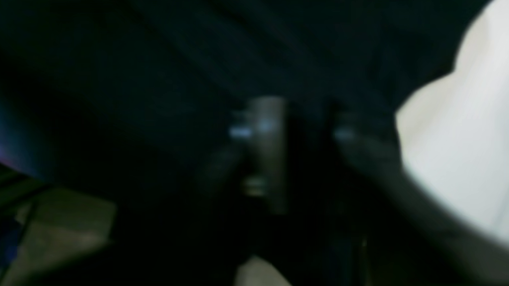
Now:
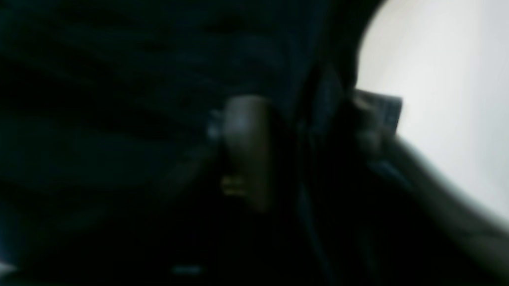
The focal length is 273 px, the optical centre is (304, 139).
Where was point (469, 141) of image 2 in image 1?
[486, 116]
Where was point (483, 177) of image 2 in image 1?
[487, 141]
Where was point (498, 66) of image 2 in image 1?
out of view
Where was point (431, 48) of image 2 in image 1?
[485, 48]
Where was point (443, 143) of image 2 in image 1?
[472, 113]
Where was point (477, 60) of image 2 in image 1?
[507, 65]
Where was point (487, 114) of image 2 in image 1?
[501, 102]
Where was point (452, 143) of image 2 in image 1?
[477, 115]
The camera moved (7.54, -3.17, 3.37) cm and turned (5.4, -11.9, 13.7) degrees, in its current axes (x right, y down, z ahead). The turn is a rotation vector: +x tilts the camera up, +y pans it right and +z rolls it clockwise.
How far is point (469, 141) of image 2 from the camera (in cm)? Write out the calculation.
Same point in image 1: (486, 116)
Lens distortion: small
Without the rotation = (486, 116) rotated by (-5.4, 11.9, -13.7) degrees = (569, 83)
Disparity in x = 569 - 469 = 100 px
Pixels from centre = 569 - 304 = 265 px
Depth = (focal length * move right - pixels from centre * move ahead) / disparity = (273 * 7.54 - 265 * 3.37) / 100 = (2058.42 - 893.05) / 100 = 1165.37 / 100 = 11.7 cm
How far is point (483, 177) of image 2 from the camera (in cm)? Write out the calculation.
Same point in image 1: (487, 141)
Lens distortion: small
Without the rotation = (487, 141) rotated by (-5.4, 11.9, -13.7) degrees = (580, 110)
Disparity in x = 580 - 483 = 97 px
Pixels from centre = 580 - 304 = 276 px
Depth = (focal length * move right - pixels from centre * move ahead) / disparity = (273 * 7.54 - 276 * 3.37) / 97 = (2058.42 - 930.12) / 97 = 1128.3 / 97 = 11.6 cm
